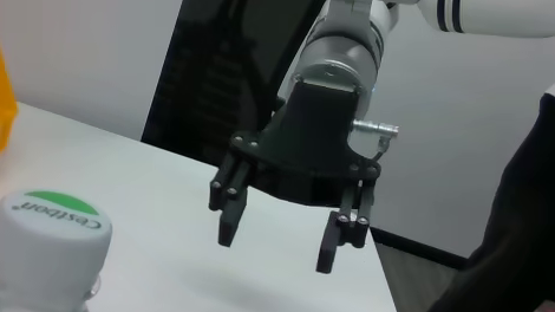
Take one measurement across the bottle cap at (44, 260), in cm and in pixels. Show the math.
Physical span ≈ 3.1 cm
Opposite edges: (36, 297), (60, 192)
Span in pixels = √((60 - 36)² + (297 - 192)²) = 108 px
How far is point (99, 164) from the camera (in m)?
0.740
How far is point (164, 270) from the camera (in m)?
0.565
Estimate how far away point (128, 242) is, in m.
0.590
